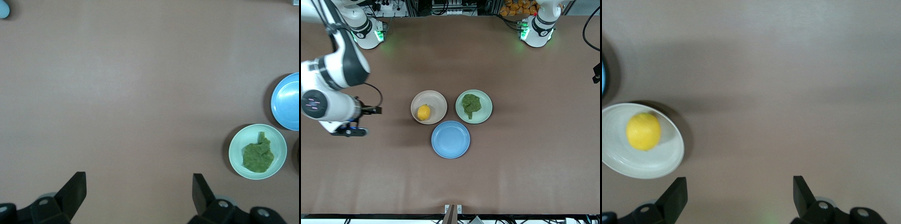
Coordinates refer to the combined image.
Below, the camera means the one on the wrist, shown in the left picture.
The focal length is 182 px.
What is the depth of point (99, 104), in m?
0.647
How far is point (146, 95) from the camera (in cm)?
63.9
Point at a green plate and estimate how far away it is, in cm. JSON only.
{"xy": [238, 142], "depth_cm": 63.7}
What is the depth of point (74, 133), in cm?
65.9
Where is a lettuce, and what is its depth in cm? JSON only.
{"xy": [257, 155], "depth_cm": 62.9}
